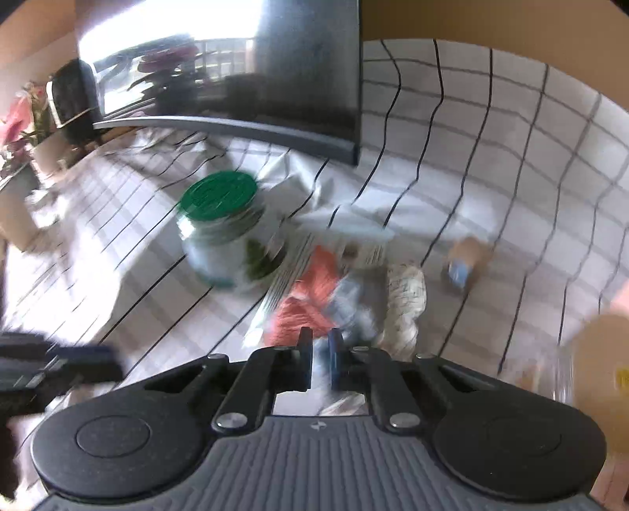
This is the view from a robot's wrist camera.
1. Is pixel (561, 204) nearer the camera than pixel (137, 166), or is it the reverse? Reply in plain English.
Between pixel (137, 166) and pixel (561, 204), the nearer to the camera turns out to be pixel (561, 204).
2. farther from camera: pixel (236, 278) or pixel (177, 266)? Reply in plain English.
Of pixel (236, 278) and pixel (177, 266), the camera is farther from pixel (177, 266).
3. Need the closer of pixel (222, 203) and pixel (135, 296) to the camera. Reply in plain English.
Between pixel (222, 203) and pixel (135, 296), the lens is nearest to pixel (222, 203).
4. Can you tell how far pixel (447, 249) is from the camera in millimetres? Roughly is fine. Reply in plain English.
From where the picture was taken, pixel (447, 249) is about 246 millimetres away.
5. what is distance between pixel (447, 249) and pixel (177, 266)
(in millimetres) Roughly is fine. Reply in plain English.
The straight-line distance between pixel (447, 249) and pixel (177, 266) is 252 millimetres.
6. I need the actual distance from pixel (561, 204) to pixel (236, 278), not the on-screen one. (in millimetres) Roughly is fine. Reply in plain English.
The 3D distance between pixel (561, 204) and pixel (236, 278) comes to 289 millimetres.
